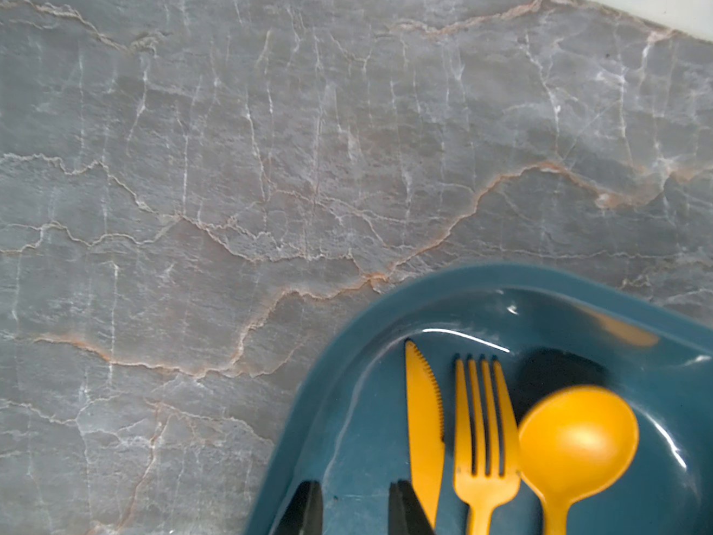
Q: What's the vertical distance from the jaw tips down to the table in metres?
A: 0.050
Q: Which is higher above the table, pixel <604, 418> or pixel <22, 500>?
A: pixel <604, 418>
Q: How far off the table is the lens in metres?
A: 0.146
